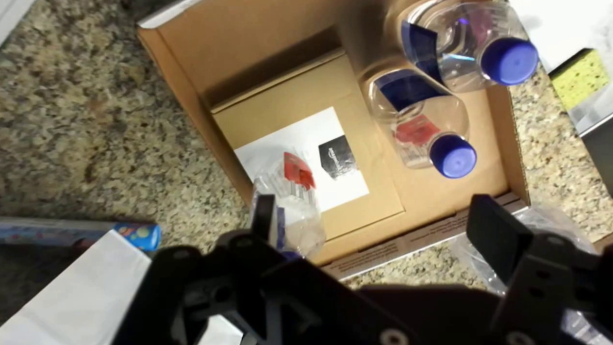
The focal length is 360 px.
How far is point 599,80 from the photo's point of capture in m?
0.575

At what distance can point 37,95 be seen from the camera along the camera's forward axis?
40.9cm

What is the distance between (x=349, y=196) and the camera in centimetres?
46.0

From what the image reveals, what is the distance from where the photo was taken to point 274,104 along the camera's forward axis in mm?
397

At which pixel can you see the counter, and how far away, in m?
(92, 109), 0.419 m

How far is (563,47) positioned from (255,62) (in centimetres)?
49.9

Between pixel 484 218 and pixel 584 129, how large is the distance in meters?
0.646

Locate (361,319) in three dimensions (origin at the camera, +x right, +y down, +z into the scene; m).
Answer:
(0.011, 0.031, 0.074)

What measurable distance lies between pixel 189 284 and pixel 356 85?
33.4cm

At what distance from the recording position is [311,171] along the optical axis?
43.1 cm

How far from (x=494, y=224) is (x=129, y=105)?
40.9 centimetres

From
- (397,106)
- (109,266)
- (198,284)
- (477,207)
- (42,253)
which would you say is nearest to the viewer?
(198,284)

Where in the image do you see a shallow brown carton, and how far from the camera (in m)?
(512,138), 0.426 m

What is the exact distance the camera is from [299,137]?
41.7 centimetres

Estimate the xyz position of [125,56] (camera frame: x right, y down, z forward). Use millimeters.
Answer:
(-200, -129, 394)

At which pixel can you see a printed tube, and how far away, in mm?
(77, 234), 461 mm

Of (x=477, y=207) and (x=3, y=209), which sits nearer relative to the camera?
(x=477, y=207)

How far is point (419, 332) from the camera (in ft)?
0.265

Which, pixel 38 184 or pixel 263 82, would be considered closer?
pixel 263 82

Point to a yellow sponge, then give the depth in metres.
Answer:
(580, 78), 0.571 metres

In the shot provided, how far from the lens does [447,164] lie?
26.8cm
